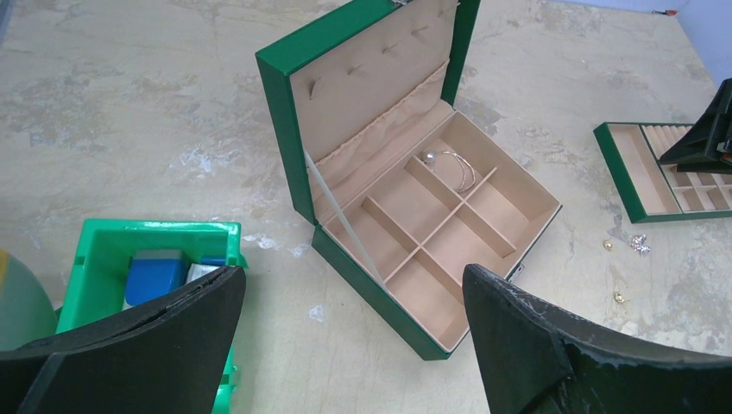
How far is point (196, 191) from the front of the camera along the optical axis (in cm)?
39.9

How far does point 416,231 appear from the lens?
0.429m

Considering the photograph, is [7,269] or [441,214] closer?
[7,269]

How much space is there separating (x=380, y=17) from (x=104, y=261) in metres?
0.289

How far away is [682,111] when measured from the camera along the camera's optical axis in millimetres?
633

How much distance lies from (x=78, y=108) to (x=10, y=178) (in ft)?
0.323

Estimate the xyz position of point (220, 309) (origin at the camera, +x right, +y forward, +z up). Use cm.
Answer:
(-5.0, 12.3, -3.3)

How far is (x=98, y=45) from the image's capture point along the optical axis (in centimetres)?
44.3

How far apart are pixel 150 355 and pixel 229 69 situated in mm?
460

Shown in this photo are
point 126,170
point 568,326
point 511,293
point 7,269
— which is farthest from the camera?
point 126,170

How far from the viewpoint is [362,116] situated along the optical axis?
0.334m

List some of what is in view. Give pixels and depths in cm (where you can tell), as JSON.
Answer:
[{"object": "small green plastic bin", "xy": [147, 237], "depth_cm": 31.0}, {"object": "thin silver hoop", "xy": [450, 166]}, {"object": "tray", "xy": [644, 185], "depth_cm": 54.3}]

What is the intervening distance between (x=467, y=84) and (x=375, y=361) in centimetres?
40.6

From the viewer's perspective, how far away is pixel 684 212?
51.8 centimetres

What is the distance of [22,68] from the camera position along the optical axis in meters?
0.411

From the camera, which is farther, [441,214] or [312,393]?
[441,214]

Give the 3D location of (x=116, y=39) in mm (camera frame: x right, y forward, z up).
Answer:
(-315, 451, 211)

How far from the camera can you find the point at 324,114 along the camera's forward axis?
0.958 feet
